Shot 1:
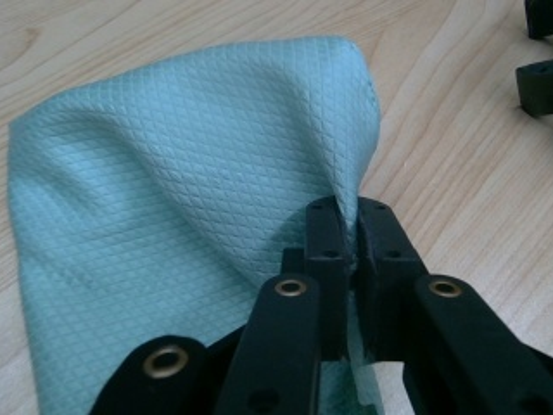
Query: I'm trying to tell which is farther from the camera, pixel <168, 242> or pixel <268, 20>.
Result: That would be pixel <268, 20>.
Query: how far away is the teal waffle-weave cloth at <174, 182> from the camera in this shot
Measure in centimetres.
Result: It's 10 cm away.
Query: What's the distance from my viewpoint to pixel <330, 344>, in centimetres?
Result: 8 cm, roughly.
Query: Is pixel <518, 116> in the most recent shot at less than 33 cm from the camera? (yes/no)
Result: yes
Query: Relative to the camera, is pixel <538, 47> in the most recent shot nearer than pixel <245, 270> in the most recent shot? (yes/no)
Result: no
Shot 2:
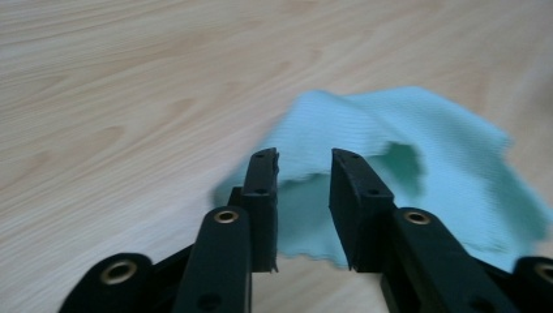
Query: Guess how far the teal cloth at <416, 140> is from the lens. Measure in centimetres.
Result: 19 cm or so.
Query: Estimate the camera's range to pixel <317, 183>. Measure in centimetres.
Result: Approximately 17 cm.
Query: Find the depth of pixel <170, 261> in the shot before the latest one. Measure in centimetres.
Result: 11 cm, roughly.
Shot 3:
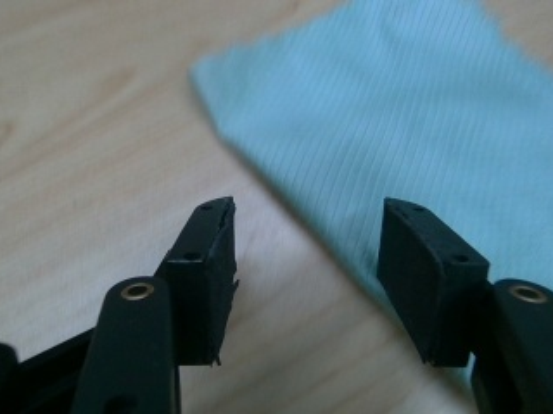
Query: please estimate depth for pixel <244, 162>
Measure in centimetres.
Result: Close to 13 cm.
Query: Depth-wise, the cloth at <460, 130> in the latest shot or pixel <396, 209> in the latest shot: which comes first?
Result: Pixel <396, 209> in the latest shot is in front.
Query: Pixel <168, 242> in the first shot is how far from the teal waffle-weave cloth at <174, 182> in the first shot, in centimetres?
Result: ~2 cm
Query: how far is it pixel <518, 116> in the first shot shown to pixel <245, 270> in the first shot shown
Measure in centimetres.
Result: About 15 cm, straight-line.
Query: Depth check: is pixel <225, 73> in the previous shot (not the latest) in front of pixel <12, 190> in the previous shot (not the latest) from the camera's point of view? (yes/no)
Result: no
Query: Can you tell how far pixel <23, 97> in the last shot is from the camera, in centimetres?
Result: The camera is 15 cm from pixel <23, 97> in the last shot.
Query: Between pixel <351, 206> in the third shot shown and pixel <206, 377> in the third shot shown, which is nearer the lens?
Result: Going with pixel <206, 377> in the third shot shown.
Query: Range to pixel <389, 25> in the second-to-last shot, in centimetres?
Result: 28 cm.
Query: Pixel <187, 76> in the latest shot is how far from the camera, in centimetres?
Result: Estimated at 15 cm.
